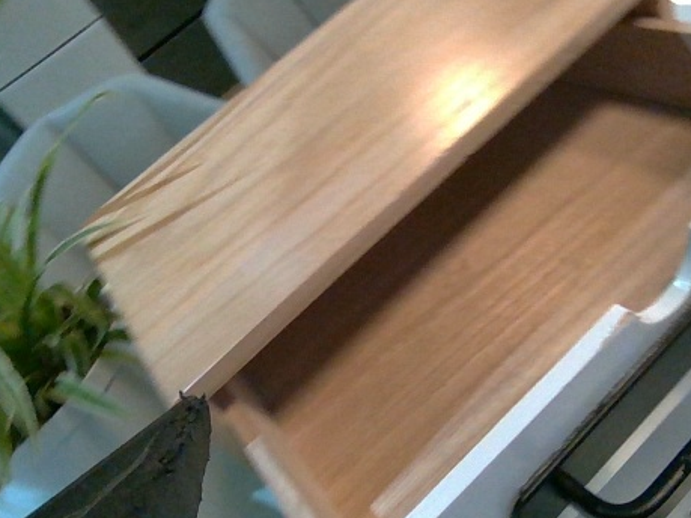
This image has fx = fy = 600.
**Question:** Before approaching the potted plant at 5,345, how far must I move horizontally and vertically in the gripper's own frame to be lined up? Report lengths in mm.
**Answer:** 289 left, 180 down

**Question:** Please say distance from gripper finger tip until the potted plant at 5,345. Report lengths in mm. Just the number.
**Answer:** 441

